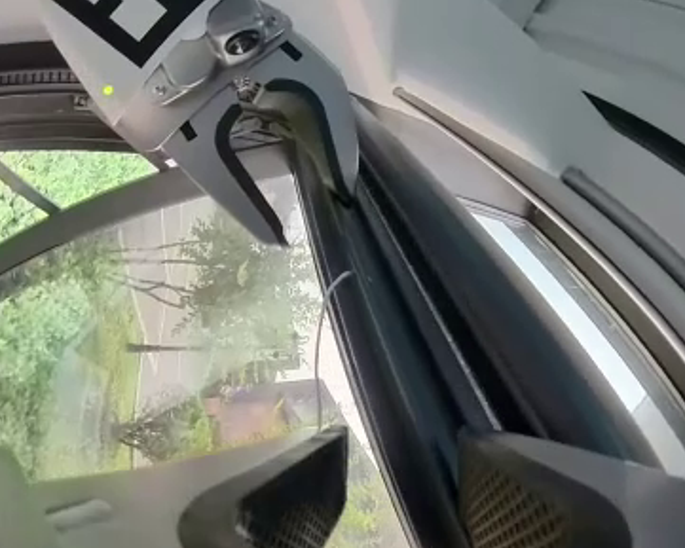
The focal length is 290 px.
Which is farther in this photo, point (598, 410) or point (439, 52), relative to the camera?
point (439, 52)

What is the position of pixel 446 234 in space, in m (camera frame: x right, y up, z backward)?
(0.054, 0.022, -0.145)

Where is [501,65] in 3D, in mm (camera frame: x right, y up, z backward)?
(270, 389, -411)

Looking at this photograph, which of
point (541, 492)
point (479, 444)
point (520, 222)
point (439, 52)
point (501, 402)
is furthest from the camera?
point (520, 222)

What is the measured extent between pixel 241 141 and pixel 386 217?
1.130 feet

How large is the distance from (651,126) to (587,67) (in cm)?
33.3

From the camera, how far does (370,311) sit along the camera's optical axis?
131mm

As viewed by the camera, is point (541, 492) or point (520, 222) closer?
point (541, 492)

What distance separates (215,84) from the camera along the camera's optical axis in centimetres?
13.4

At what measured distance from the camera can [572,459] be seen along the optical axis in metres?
0.050

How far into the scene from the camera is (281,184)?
424 millimetres

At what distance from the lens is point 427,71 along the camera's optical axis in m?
0.410

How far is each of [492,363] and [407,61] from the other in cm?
47.3

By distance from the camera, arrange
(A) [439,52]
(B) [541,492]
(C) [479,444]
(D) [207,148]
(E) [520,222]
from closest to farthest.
1. (B) [541,492]
2. (C) [479,444]
3. (D) [207,148]
4. (A) [439,52]
5. (E) [520,222]

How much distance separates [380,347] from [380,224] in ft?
0.238

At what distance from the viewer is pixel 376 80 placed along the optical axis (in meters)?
0.413

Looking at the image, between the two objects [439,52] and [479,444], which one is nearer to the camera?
[479,444]

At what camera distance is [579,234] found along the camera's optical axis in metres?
0.165

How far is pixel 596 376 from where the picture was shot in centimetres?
9.9

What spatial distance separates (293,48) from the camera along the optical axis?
0.142m

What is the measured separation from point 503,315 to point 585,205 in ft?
2.341

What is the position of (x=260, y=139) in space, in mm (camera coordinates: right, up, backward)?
(-125, 199, -416)
